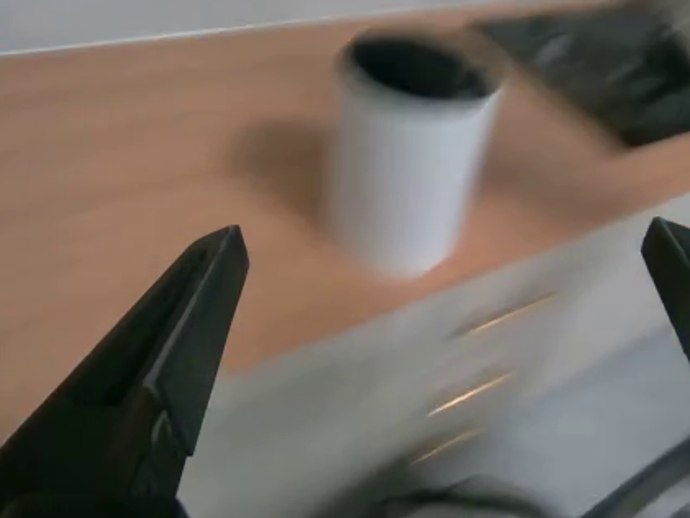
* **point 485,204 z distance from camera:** 65.0 cm.
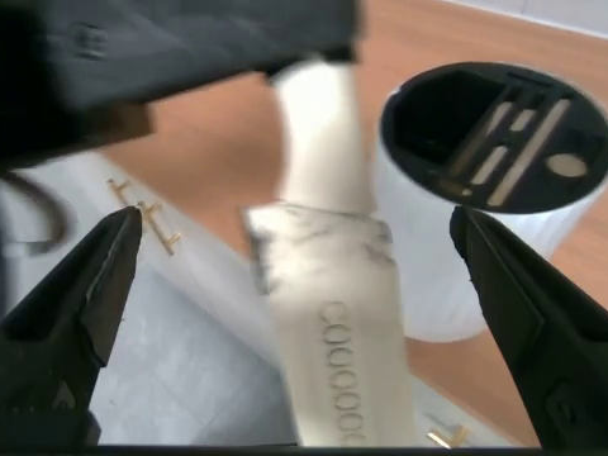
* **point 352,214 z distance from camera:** 13.7 cm.
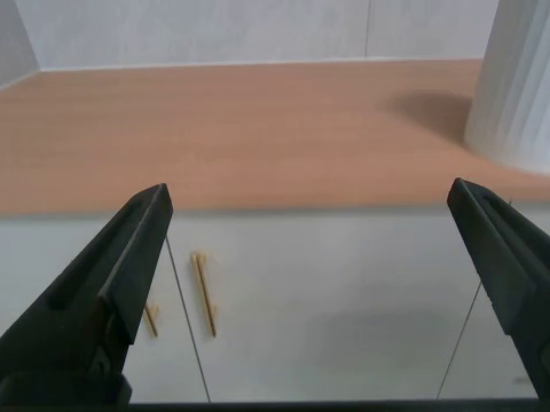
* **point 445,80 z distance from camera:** 73.8 cm.
